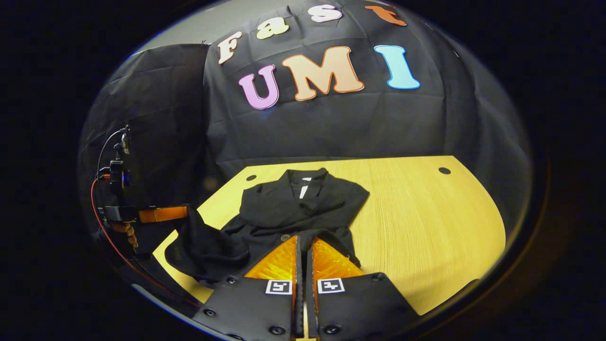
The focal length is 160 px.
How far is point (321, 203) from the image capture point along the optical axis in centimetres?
38.0

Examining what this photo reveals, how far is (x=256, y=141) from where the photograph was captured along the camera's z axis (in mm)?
962

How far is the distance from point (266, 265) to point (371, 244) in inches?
10.29

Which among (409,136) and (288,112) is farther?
(288,112)

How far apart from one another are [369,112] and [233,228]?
2.485 feet

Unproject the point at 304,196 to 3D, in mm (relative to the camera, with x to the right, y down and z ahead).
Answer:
(14, 38, 487)

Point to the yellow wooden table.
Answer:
[426,223]

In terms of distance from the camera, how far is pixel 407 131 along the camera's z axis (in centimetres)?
56.2

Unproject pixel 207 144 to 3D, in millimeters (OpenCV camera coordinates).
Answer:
(-720, -361, 1029)

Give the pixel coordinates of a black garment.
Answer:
[293, 208]

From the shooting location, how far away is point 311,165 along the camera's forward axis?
2.319 feet

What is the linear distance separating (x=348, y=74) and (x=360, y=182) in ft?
1.843

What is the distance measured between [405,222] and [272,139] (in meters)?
0.846

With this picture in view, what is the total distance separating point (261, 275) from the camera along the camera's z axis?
79mm

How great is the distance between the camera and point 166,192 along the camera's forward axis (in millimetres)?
744

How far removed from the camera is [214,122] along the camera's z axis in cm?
98.0

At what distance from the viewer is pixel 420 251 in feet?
0.692

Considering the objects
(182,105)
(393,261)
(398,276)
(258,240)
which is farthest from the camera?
(182,105)

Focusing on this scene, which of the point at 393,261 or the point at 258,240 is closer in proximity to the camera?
the point at 393,261
